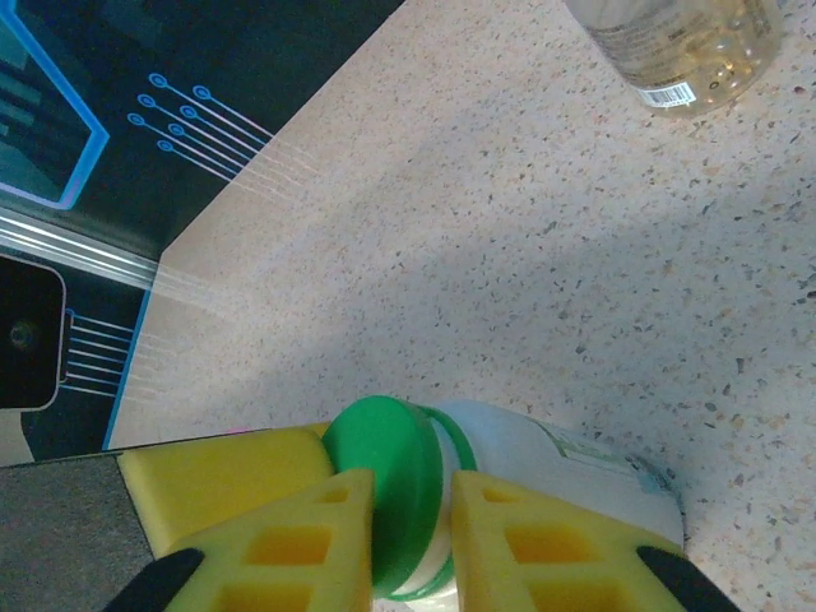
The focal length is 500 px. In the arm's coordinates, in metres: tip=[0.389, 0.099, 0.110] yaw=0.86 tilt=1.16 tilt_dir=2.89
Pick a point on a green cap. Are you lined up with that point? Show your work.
Green cap: at (380, 434)
Spot straight below the gripper: (417, 496)
Error right in the picture: about -0.007 m
Error up in the picture: about 0.013 m
Picture right, in the arm's axes = (cos(yaw), sin(yaw)) = (cos(0.86), sin(0.86)) = (0.652, 0.758)
Picture up, in the arm's axes = (-sin(yaw), cos(yaw)) = (-0.758, 0.652)
Move = error right * picture right + error up * picture up = -0.007 * (0.652, 0.758) + 0.013 * (-0.758, 0.652) = (-0.014, 0.003) m
Goal = tip + move = (0.389, 0.099) + (-0.014, 0.003) = (0.375, 0.102) m
Length of the move = sqrt((-0.014)^2 + 0.003^2) = 0.014 m
Lined up (within 0.02 m)? 0.014 < 0.02, so yes
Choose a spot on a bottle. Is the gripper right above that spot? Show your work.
Bottle: at (686, 54)
Spot straight below the gripper: (417, 496)
Error right in the picture: about 0.061 m
Error up in the picture: about 0.138 m
Picture right, in the arm's axes = (cos(yaw), sin(yaw)) = (cos(0.86), sin(0.86)) = (0.652, 0.758)
Picture up, in the arm's axes = (-sin(yaw), cos(yaw)) = (-0.758, 0.652)
Move = error right * picture right + error up * picture up = 0.061 * (0.652, 0.758) + 0.138 * (-0.758, 0.652) = (-0.065, 0.136) m
Goal = tip + move = (0.389, 0.099) + (-0.065, 0.136) = (0.324, 0.235) m
Length of the move = sqrt((-0.065)^2 + 0.136^2) = 0.151 m
Lined up (within 0.02 m)? 0.151 >= 0.02, so no
